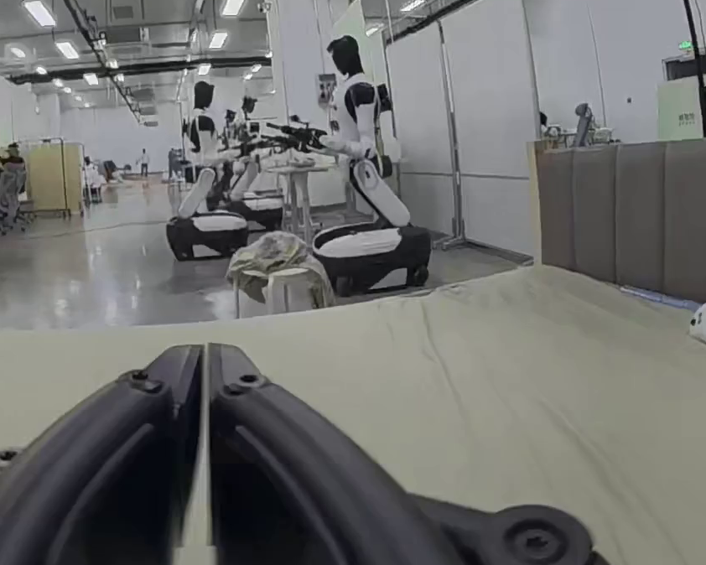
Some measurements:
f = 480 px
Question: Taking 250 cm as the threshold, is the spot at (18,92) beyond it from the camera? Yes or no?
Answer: yes

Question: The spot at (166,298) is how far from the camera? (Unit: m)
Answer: 3.047 m, roughly.

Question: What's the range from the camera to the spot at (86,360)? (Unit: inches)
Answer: That's 36.0 in.

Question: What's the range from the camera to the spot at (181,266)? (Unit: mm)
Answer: Its depth is about 3895 mm.

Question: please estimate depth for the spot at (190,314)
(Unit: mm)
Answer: It's roughly 2703 mm from the lens.

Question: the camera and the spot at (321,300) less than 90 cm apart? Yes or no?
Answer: no

